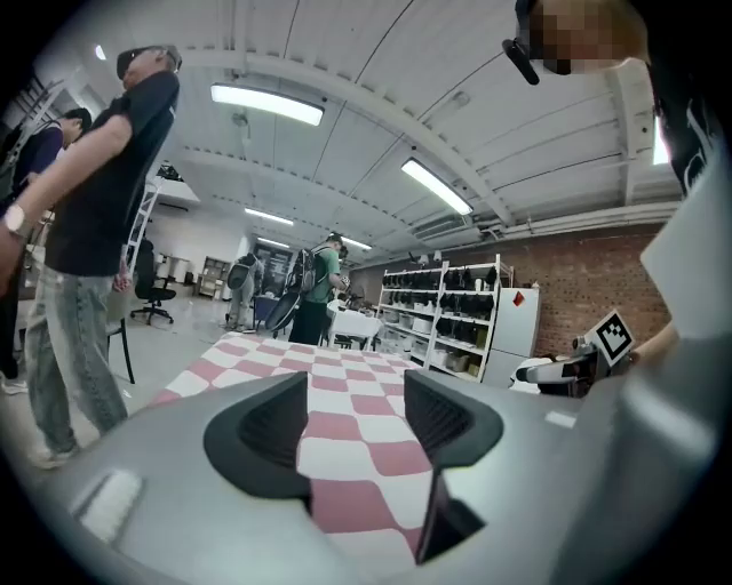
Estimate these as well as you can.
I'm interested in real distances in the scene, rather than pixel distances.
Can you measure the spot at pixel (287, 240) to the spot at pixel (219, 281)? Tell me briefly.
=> Roughly 2.38 metres in a straight line.
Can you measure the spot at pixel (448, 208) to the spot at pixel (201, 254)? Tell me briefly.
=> Roughly 6.24 metres in a straight line.
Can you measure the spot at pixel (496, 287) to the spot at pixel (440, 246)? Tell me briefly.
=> Roughly 2.07 metres in a straight line.
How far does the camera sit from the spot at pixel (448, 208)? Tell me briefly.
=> Approximately 2.82 metres.
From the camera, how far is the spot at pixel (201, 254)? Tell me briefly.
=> 3.82 metres or so.
